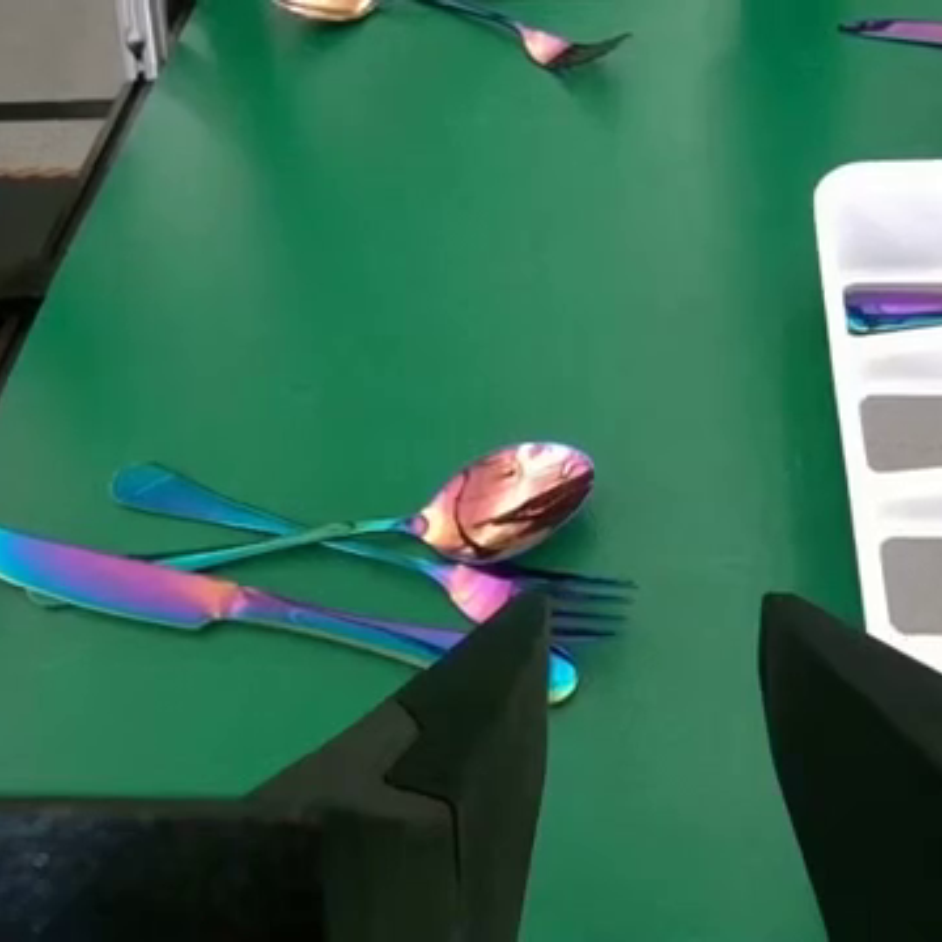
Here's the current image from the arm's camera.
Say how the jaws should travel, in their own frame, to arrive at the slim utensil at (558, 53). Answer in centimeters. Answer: Left by 2.2 cm, up by 10.8 cm, forward by 39.4 cm
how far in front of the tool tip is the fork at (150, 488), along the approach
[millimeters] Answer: 197 mm
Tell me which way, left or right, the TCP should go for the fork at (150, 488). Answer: Left
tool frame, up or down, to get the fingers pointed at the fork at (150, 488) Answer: Down
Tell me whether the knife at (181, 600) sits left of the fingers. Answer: Yes
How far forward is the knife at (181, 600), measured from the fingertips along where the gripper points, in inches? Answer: 6.2 in
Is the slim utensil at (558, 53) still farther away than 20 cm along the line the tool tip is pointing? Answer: Yes
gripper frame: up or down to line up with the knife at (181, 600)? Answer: Down
